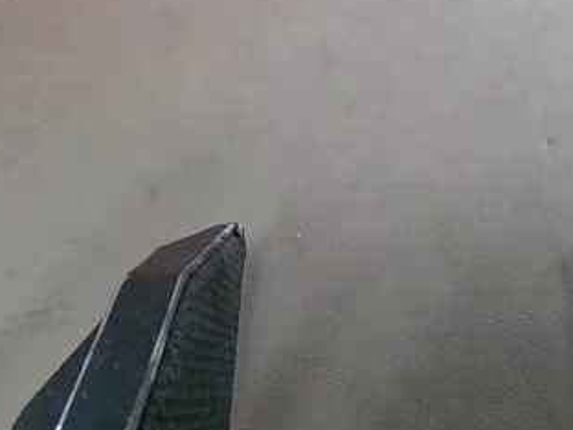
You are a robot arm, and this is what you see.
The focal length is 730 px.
Which of pixel (340, 324) and pixel (359, 89) is at the front, depth-wise?

pixel (340, 324)

Which of pixel (30, 52) and pixel (502, 348) is at the front, depth-wise?

pixel (502, 348)

Which of pixel (557, 67) and pixel (539, 265) is at the front, depth-wise?

pixel (539, 265)

Estimate the distance between the camera and pixel (191, 230). Report lengths in inches. A rough figure will do.

5

